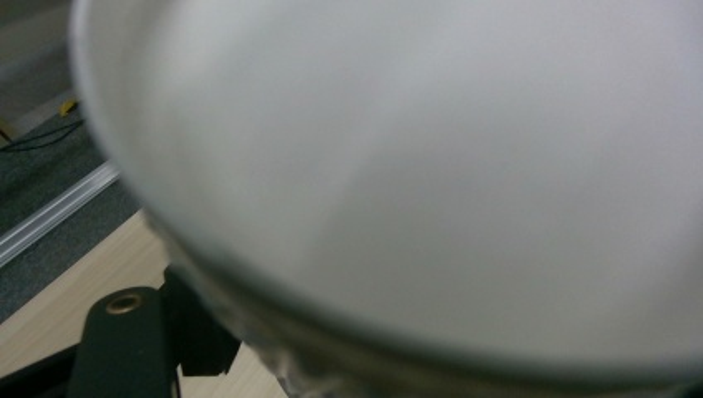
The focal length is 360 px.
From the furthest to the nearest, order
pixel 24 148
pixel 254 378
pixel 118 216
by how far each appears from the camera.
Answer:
pixel 24 148, pixel 118 216, pixel 254 378

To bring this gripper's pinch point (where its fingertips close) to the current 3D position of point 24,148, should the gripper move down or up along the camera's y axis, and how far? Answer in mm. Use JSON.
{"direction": "up", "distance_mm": 193}

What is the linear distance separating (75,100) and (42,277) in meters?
0.78

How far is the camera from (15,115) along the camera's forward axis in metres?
1.38

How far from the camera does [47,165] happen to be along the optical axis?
1.27m

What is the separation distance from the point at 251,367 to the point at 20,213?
4.143 ft

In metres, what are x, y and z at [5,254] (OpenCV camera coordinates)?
(-1.030, 0.164, 1.063)

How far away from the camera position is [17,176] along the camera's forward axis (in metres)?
1.24

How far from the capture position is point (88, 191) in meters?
1.21

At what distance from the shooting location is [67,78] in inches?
59.31

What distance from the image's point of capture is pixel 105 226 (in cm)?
116.1

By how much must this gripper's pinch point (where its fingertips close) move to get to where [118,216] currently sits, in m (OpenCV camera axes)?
(-0.785, 0.049, 1.072)

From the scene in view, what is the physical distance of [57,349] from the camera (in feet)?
1.23

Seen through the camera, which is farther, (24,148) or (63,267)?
(24,148)

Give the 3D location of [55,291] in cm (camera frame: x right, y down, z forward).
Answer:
(-33.8, 10.4, 40.6)

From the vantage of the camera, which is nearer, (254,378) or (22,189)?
(254,378)

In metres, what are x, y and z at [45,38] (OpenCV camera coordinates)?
(-1.100, -0.575, 1.282)

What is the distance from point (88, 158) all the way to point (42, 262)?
0.41 meters

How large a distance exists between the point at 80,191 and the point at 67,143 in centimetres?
26.2

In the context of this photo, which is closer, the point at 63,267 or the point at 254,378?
the point at 254,378

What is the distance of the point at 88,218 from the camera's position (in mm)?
1171

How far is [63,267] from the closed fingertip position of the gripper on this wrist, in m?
1.31

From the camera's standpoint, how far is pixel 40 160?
1.28 metres

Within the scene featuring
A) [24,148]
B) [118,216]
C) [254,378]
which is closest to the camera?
[254,378]

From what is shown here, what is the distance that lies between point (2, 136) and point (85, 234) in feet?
1.82

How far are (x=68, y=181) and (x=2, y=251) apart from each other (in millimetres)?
285
